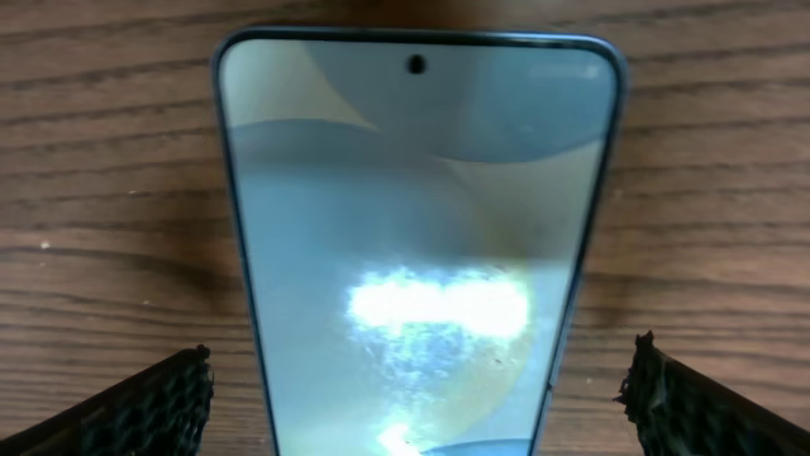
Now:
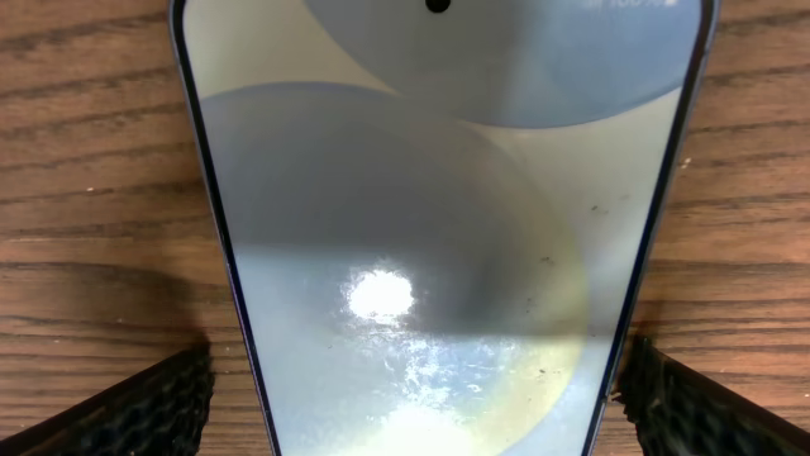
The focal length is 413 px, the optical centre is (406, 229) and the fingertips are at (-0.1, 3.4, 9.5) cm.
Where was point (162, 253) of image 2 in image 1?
[187, 248]
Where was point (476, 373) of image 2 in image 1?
[443, 360]
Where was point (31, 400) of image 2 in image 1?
[62, 368]
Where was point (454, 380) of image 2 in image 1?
[425, 365]
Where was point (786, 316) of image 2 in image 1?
[706, 325]
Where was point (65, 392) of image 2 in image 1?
[92, 362]
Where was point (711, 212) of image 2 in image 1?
[640, 235]
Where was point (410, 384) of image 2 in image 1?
[388, 368]
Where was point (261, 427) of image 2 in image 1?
[259, 403]
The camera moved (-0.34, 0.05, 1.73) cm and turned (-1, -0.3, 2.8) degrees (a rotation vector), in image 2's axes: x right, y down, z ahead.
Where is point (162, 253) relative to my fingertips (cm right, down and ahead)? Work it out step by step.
In image 1: (187, 248)
Lens distortion: small
Without the rotation = (187, 248) rotated by (1, 0.3, -2.8) degrees = (191, 251)
Shift in x = 191 - 162 = 29 px
Pixels from centre = 191 - 406 = -215 px
Depth = (focal length · move right - pixels from centre · move ahead) / shift = (413 · (-0.34) - (-215) · 1.73) / 29 = (-140.42 - (-371.95)) / 29 = 231.53 / 29 = 8.0 cm
Right of the camera = (x - centre x) · depth / focal length = (162 - 406) · 8.0 / 413 = -4.7 cm
Down from the camera = (y - centre y) · depth / focal length = (253 - 229) · 8.0 / 413 = 0.5 cm
From the fingertips = (right, down, depth) - fingertips = (-4.7, 0.5, 8.0) - (-0.1, 3.4, 9.5) = (-4.6, -2.9, -1.5) cm
If I closed now, would that point be between the fingertips? no
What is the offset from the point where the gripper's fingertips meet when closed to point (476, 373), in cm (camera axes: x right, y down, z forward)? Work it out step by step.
In image 1: (443, 360)
Lens distortion: small
Without the rotation = (443, 360) rotated by (1, 0.3, -2.8) degrees = (451, 350)
Shift in x = 451 - 476 = -25 px
Pixels from centre = 451 - 406 = 45 px
Depth = (focal length · move right - pixels from centre · move ahead) / shift = (413 · (-0.34) - 45 · 1.73) / (-25) = (-140.42 - 77.85) / (-25) = -218.27 / (-25) = 8.7 cm
Right of the camera = (x - centre x) · depth / focal length = (476 - 406) · 8.7 / 413 = 1.5 cm
Down from the camera = (y - centre y) · depth / focal length = (373 - 229) · 8.7 / 413 = 3.0 cm
From the fingertips = (right, down, depth) - fingertips = (1.5, 3.0, 8.7) - (-0.1, 3.4, 9.5) = (1.6, -0.4, -0.8) cm
If I closed now, would that point be between the fingertips? yes
